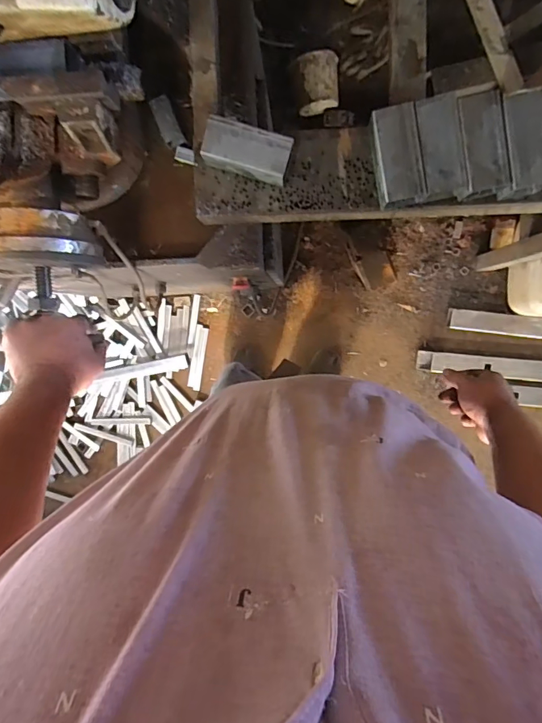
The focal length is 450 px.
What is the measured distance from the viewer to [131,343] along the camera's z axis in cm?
135.7

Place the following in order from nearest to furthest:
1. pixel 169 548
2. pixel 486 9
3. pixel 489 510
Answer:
pixel 169 548 → pixel 489 510 → pixel 486 9

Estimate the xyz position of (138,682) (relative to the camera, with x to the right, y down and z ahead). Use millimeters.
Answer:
(-53, 128, 179)

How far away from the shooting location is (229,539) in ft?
0.820

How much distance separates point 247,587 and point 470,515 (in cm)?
13.0

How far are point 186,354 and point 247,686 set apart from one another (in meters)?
1.204

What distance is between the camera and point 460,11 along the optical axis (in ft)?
4.048

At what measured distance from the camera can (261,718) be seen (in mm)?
173

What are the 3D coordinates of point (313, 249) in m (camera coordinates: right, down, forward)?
(0.124, -0.326, 1.325)

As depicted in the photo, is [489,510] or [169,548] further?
[489,510]

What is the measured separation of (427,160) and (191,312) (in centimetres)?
96.1

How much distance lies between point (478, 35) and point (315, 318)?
0.829 metres

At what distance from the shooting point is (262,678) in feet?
0.610

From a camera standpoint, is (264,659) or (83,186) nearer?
(264,659)

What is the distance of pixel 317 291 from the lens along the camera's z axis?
1.349 metres

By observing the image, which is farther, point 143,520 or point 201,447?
point 201,447

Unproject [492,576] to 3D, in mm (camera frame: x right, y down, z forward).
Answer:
(108, 105, 221)

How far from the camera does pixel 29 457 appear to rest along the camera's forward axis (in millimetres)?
459

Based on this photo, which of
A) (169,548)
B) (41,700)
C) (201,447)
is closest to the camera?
(41,700)

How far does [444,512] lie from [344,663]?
10.6cm

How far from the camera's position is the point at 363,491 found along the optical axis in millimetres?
276

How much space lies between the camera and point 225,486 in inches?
11.58

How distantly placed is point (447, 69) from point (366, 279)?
0.575 m
